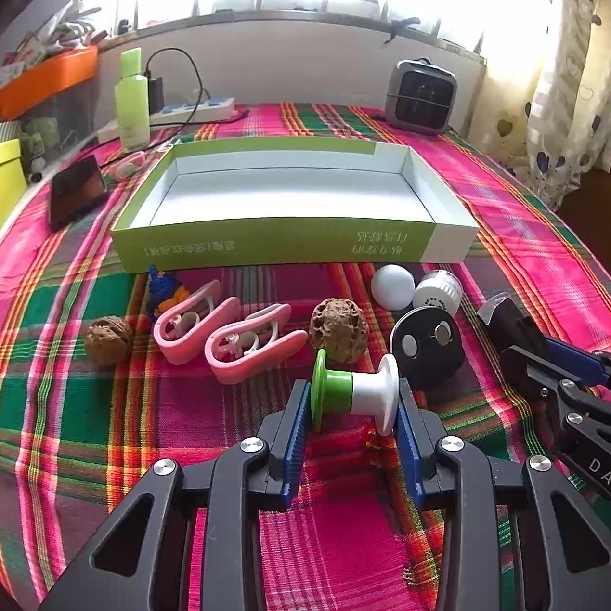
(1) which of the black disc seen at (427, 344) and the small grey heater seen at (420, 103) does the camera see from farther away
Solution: small grey heater
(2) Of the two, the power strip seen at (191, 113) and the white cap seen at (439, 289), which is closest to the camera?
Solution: white cap
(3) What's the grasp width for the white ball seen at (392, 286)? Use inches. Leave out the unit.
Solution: 1.0
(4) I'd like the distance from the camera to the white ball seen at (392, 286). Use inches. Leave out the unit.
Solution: 6.2
